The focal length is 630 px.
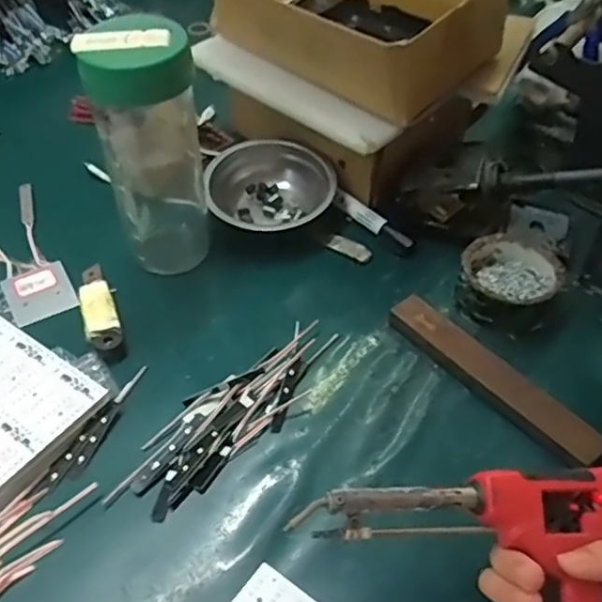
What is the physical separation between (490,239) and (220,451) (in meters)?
0.304

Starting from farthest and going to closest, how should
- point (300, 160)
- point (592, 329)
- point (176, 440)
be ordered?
1. point (300, 160)
2. point (592, 329)
3. point (176, 440)

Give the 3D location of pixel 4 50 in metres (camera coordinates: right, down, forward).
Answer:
(-0.395, -0.329, 0.864)

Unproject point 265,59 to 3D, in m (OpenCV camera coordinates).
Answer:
(-0.036, -0.233, 0.646)

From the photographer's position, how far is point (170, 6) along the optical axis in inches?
46.93

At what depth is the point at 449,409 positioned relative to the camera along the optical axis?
19.43 inches

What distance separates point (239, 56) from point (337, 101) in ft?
0.405

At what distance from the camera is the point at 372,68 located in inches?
21.96

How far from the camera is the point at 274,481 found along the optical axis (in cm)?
44.8

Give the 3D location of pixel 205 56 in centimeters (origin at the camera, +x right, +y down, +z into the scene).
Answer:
(-9.8, -24.3, 66.4)

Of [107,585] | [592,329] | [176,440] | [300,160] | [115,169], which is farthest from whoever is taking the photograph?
[300,160]

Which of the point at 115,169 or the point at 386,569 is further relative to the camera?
the point at 115,169

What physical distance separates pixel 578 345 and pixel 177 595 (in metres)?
0.411

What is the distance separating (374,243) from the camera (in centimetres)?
62.3

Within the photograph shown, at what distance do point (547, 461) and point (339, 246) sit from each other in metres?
0.276

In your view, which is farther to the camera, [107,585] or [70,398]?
[70,398]

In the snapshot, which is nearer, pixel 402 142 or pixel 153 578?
pixel 153 578

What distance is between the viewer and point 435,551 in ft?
1.320

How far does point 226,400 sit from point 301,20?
338mm

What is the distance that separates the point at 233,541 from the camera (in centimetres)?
41.3

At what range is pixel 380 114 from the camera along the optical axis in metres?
0.586

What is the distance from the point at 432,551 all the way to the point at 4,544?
286 millimetres

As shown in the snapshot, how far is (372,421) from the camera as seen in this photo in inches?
19.02
